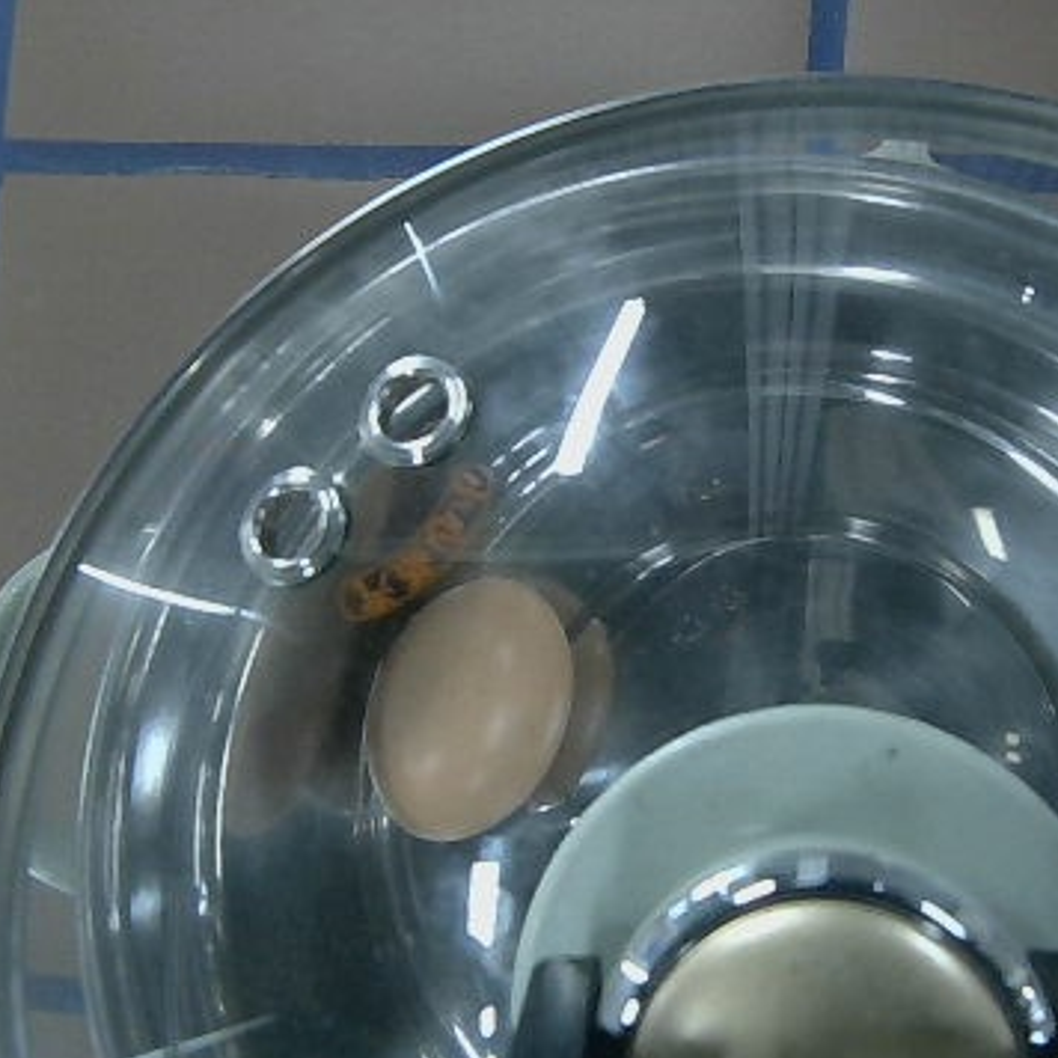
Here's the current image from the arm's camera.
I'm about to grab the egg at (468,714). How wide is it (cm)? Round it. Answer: 4 cm.
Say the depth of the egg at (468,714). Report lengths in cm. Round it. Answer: 28 cm.
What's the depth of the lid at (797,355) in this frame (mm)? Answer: 249 mm.
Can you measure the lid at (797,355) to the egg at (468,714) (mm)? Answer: 100 mm.
